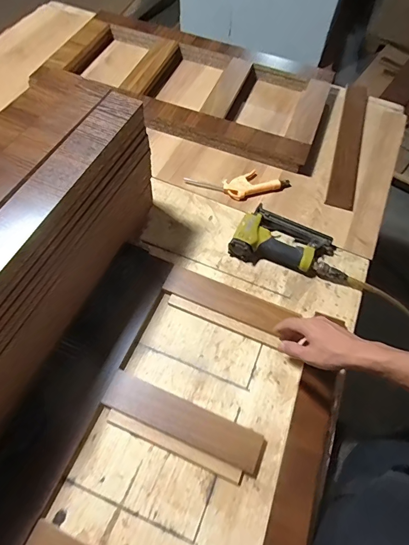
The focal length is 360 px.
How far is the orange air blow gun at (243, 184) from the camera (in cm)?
84.5
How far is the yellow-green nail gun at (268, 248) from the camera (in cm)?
75.5
